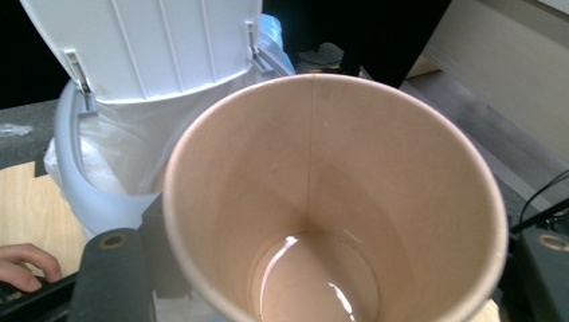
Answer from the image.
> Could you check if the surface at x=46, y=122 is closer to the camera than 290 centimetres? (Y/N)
Y
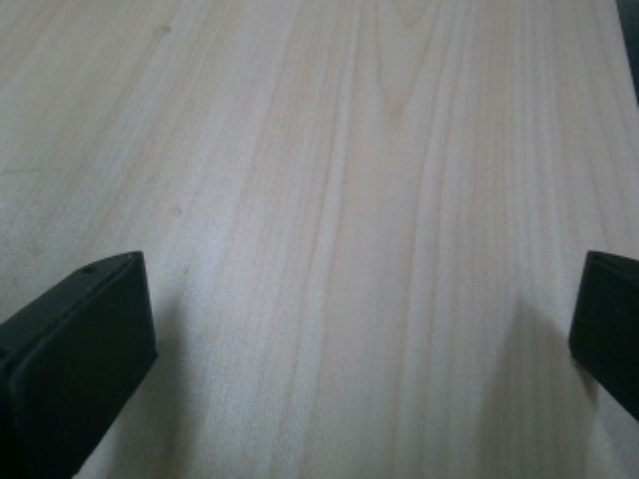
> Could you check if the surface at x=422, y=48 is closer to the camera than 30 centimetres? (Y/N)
Y
